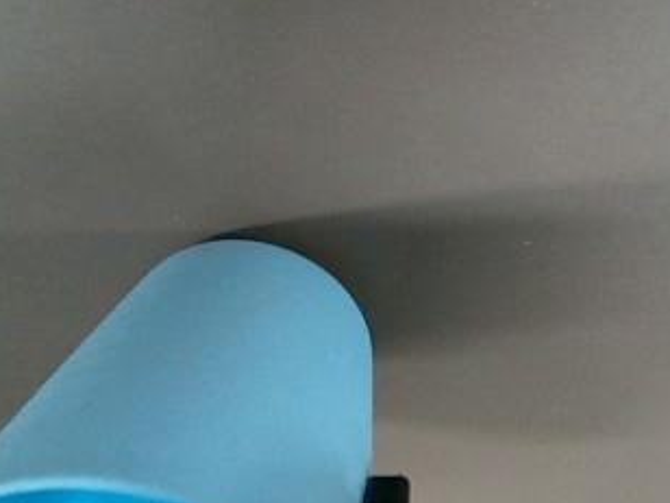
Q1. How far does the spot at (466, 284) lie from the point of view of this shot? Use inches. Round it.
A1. approx. 7 in

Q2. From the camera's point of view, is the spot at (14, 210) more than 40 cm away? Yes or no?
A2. no

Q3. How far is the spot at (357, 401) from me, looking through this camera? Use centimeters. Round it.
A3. approx. 17 cm

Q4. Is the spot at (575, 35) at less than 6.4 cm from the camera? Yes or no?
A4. no

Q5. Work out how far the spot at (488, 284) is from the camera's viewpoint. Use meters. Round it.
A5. approx. 0.19 m

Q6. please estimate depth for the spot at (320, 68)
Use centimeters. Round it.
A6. approx. 16 cm

